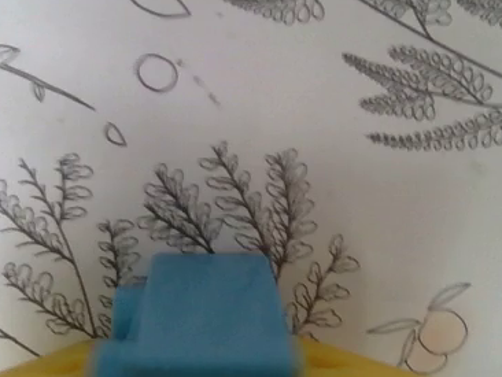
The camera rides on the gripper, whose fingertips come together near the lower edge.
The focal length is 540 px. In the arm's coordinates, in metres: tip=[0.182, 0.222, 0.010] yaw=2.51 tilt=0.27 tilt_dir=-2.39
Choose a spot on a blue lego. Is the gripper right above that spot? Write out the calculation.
Blue lego: pixel (196, 370)
Where the gripper would land: (193, 361)
Gap right in the image ≈ -0.002 m
Gap up in the image ≈ 0.016 m
Image right, in the arm's axes = (cos(yaw), sin(yaw)) = (cos(2.51), sin(2.51)) = (-0.807, 0.590)
Image up, in the arm's axes = (-sin(yaw), cos(yaw)) = (-0.590, -0.807)
Move = gap right × image right + gap up × image up = -0.002 × (-0.807, 0.590) + 0.016 × (-0.590, -0.807) = (-0.008, -0.014) m
Target = tip + move = (0.182, 0.222) + (-0.008, -0.014) = (0.174, 0.208) m
Length of the move = √((-0.008)² + (-0.014)²) = 0.016 m
Lined up (within 0.02 m)? 0.016 < 0.02, so yes
